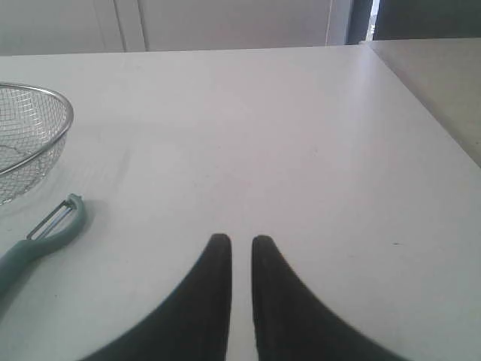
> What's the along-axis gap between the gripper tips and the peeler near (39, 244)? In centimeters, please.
The peeler near (39, 244) is 17.2 cm ahead.
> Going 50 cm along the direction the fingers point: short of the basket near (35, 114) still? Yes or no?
no
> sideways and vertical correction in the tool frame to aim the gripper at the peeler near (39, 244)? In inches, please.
To line the gripper up with the peeler near (39, 244) in its own frame, it should move 6.6 in to the left and 3.9 in down.
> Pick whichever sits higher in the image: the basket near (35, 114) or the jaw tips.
In the image, the basket near (35, 114) appears higher than the jaw tips.
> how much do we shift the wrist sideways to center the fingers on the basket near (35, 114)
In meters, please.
For the basket near (35, 114): 0.237 m to the left.
